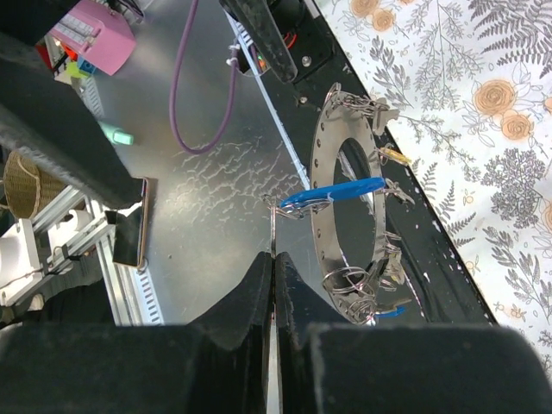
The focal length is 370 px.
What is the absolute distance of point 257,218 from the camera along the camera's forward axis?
0.556 metres

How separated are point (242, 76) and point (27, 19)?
486 mm

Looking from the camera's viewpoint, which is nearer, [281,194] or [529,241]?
[529,241]

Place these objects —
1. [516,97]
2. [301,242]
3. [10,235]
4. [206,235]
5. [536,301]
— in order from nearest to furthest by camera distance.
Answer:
[536,301]
[516,97]
[301,242]
[206,235]
[10,235]

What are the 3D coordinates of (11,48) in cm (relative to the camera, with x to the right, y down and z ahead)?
(-8.8, -5.3, 12.3)

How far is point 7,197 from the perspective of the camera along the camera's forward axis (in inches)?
76.30

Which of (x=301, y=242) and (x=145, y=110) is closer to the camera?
(x=301, y=242)

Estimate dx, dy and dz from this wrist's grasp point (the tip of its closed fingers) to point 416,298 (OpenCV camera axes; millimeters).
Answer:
(165, 88, 286)

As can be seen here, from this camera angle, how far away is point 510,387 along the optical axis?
2.9 cm

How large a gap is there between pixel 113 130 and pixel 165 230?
224 mm

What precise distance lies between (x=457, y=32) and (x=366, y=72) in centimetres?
11.2

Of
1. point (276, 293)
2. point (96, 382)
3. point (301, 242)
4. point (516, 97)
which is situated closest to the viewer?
point (96, 382)

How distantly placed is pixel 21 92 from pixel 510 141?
44.2cm

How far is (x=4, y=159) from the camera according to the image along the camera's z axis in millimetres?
2153

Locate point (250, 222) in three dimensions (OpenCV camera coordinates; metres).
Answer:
(-0.038, 0.023, 0.563)

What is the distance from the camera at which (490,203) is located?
407 mm

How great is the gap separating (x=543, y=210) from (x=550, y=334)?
0.125 m

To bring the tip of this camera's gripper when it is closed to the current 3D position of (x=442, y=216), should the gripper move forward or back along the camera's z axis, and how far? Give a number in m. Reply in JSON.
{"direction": "forward", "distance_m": 0.281}

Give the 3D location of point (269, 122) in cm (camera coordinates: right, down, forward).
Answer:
(-1.0, -12.6, 56.0)

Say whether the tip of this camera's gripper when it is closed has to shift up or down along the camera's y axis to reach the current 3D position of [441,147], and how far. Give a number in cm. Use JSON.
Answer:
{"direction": "up", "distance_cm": 8.9}

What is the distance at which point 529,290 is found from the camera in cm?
38.2

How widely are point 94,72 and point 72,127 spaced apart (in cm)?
80.0

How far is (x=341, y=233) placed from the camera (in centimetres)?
48.7

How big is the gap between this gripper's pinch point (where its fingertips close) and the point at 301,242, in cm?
37.2

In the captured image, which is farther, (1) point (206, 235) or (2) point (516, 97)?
(1) point (206, 235)

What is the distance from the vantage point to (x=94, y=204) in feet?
2.523

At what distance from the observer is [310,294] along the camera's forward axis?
9.5cm
